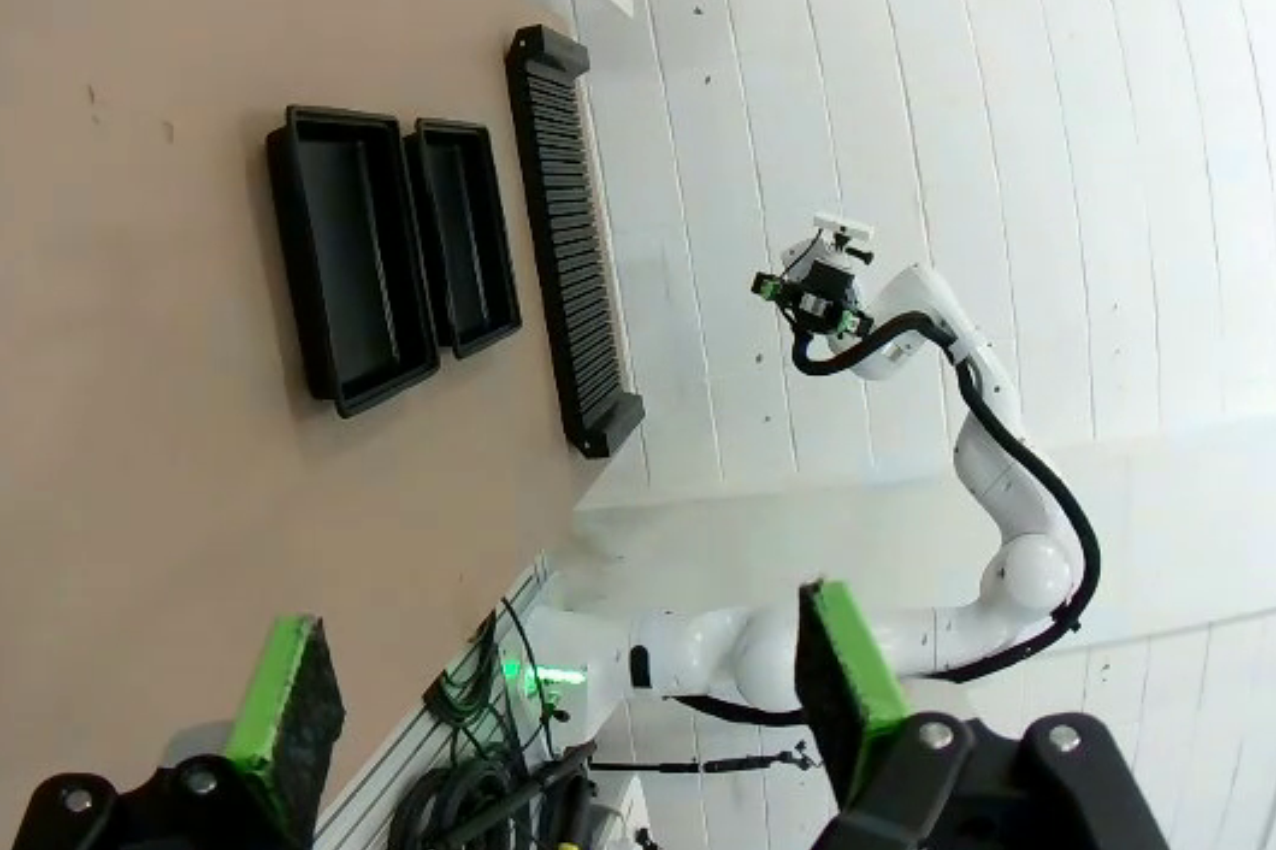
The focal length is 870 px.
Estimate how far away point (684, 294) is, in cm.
213.4
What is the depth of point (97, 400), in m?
0.357
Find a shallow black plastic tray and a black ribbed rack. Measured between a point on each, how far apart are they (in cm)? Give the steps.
Shallow black plastic tray: pixel (338, 162), depth ≈ 57.2 cm
Black ribbed rack: pixel (600, 410), depth ≈ 101.0 cm
Difference across the image ≈ 27.1 cm
Depth difference = 101.0 − 57.2 = 43.8 cm
Straight-line distance = √(difference across the image² + depth difference²) = √(27.1² + 43.8²) = 51.5 cm
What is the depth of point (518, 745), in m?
1.024
